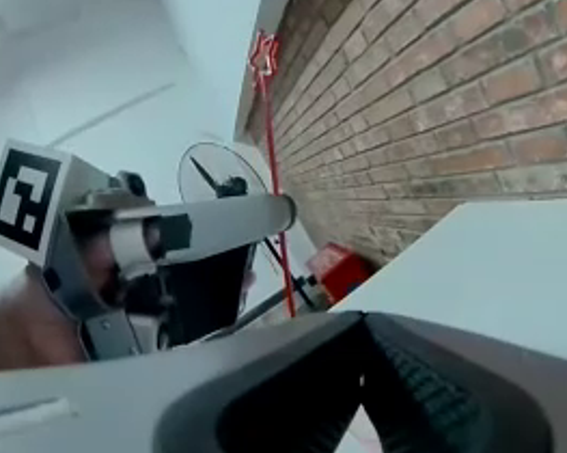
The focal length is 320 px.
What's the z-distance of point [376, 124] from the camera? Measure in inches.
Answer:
32.3
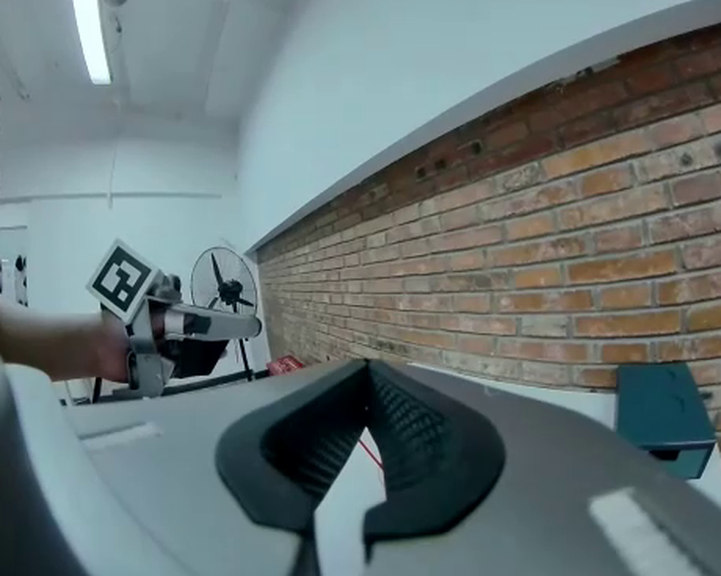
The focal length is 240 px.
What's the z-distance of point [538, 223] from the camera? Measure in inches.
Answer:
17.2
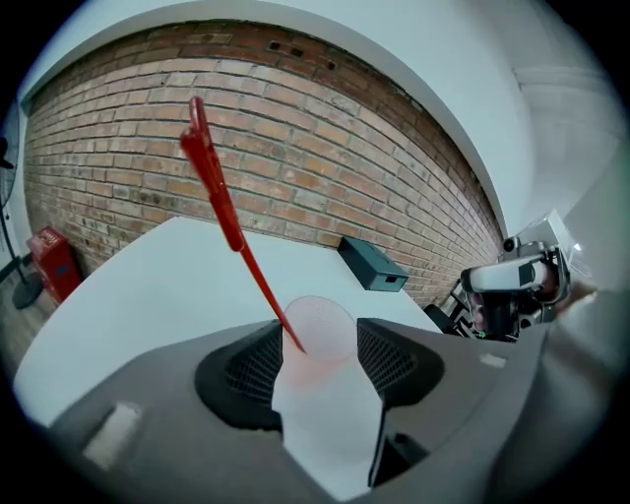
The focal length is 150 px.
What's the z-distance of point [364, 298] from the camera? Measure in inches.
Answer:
14.6
